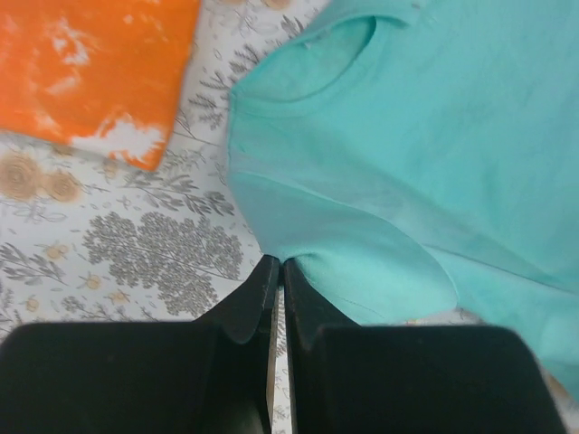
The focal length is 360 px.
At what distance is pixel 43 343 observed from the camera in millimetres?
33

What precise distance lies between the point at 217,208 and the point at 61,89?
16.0cm

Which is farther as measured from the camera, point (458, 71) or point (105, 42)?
point (458, 71)

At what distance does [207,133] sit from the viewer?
32.6 centimetres

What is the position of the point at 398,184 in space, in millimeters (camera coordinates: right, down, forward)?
(106, -32, 324)

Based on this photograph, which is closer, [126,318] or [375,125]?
[375,125]

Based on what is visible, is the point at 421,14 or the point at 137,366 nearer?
the point at 137,366

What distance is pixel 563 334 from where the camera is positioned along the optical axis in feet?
1.098

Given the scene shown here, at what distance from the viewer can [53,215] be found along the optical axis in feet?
1.110

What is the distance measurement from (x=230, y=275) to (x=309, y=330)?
0.290 metres

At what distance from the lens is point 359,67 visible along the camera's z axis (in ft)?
1.010

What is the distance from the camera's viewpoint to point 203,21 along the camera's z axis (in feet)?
1.003

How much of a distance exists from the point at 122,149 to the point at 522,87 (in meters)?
0.358

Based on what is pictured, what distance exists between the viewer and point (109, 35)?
0.899ft

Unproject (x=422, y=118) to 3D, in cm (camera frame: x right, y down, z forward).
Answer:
(12.6, -9.2, 31.8)

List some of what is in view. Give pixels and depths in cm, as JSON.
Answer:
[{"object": "cloth", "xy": [407, 163], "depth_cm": 32.2}]

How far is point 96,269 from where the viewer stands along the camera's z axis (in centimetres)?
35.1

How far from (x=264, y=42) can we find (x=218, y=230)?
0.176m
